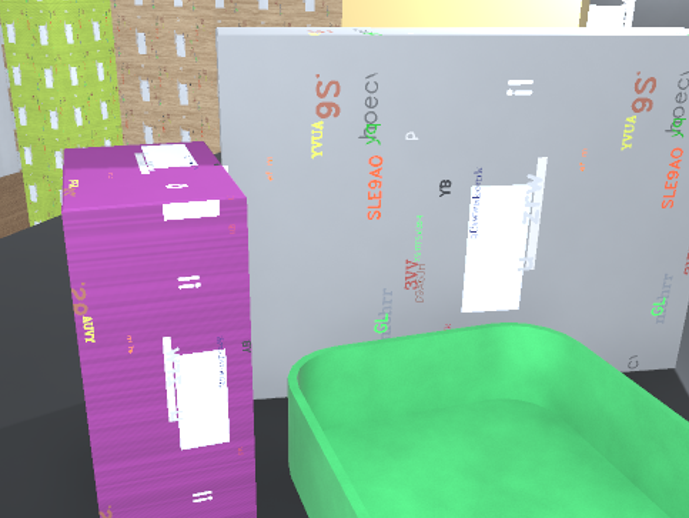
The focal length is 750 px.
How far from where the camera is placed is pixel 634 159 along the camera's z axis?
430mm

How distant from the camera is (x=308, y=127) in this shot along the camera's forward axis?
1.281 feet

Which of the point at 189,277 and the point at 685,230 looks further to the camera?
the point at 685,230

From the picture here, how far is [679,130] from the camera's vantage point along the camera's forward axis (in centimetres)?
42.8

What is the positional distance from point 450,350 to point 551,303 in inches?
3.07

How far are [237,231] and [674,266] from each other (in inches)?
11.91

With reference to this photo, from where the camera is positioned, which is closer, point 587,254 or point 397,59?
point 397,59

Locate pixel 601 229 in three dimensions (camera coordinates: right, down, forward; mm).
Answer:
(152, -18, 443)

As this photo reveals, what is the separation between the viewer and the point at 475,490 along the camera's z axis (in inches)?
14.43

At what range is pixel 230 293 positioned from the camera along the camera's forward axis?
0.947 feet

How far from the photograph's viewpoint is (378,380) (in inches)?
16.26

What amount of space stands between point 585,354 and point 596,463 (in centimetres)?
5.6

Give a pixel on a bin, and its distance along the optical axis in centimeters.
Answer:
[517, 477], 37.6 centimeters

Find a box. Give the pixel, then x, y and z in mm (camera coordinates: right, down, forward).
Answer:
(163, 346), at (-70, 34, 287)

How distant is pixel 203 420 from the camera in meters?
0.305

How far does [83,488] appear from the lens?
1.199ft

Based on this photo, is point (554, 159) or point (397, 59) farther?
point (554, 159)

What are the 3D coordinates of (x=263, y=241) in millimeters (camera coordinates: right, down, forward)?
(-45, -9, 409)

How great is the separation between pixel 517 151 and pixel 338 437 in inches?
7.30
